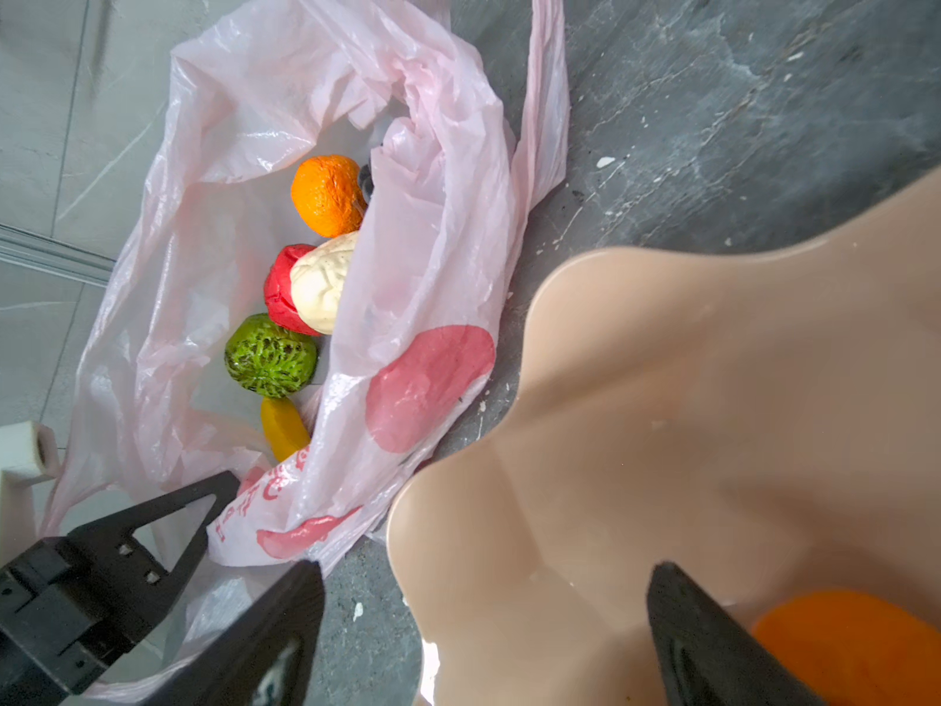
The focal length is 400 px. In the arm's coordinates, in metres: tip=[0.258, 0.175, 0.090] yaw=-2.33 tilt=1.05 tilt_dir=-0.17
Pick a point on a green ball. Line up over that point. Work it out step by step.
Green ball: at (271, 355)
Spot straight below the gripper: (611, 553)
Error right in the picture ≈ -0.273 m
Error up in the picture ≈ 0.128 m
Picture right, in the arm's axes = (cos(yaw), sin(yaw)) = (cos(-2.33), sin(-2.33)) = (-0.688, -0.725)
Picture up, in the arm's axes = (-sin(yaw), cos(yaw)) = (0.725, -0.688)
Move = error right × picture right + error up × picture up = -0.273 × (-0.688, -0.725) + 0.128 × (0.725, -0.688) = (0.281, 0.110) m
Goal = tip + move = (0.258, 0.175) + (0.281, 0.110) = (0.539, 0.285) m
Distance to move = √(0.281² + 0.110²) = 0.302 m
Already lined up (within 0.02 m)? 0.302 ≥ 0.02, so no
